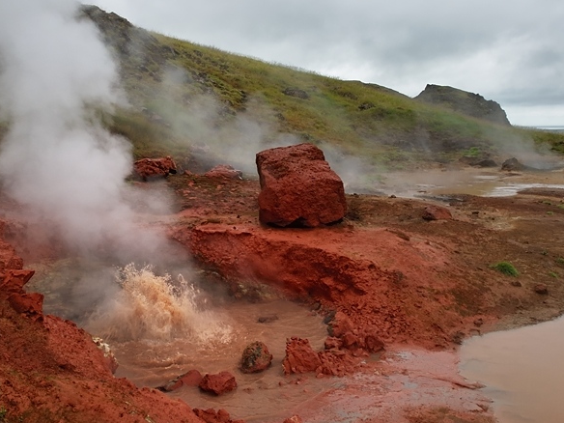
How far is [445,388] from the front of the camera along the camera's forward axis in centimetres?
601

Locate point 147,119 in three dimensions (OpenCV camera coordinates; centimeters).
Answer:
(-593, -405, 2040)

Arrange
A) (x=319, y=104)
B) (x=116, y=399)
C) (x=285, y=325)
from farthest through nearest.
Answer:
(x=319, y=104), (x=285, y=325), (x=116, y=399)

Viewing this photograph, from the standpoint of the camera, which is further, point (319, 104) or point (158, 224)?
point (319, 104)

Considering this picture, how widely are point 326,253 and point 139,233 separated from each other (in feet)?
12.0

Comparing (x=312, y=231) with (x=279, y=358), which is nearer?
(x=279, y=358)

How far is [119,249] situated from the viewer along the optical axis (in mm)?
8890

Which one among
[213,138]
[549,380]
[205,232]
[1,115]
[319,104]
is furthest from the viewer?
[319,104]

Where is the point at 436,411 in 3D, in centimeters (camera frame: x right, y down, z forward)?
(172, 225, 545)

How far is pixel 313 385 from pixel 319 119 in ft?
103

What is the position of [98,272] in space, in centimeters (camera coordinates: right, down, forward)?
(-322, 107, 818)

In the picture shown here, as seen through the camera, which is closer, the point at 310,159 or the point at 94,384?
the point at 94,384

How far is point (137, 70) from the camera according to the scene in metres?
26.2

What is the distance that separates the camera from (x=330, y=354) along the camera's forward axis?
656 cm

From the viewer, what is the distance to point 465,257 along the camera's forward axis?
32.8 feet

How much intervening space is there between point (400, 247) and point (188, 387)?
5.12 metres

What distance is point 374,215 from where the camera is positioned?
12.6 m

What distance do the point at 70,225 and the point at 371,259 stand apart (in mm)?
5801

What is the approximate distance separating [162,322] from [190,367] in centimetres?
113

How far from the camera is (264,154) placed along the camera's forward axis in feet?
34.0

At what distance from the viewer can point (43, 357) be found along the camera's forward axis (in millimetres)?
4487

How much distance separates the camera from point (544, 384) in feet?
20.3

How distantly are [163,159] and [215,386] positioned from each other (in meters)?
10.2
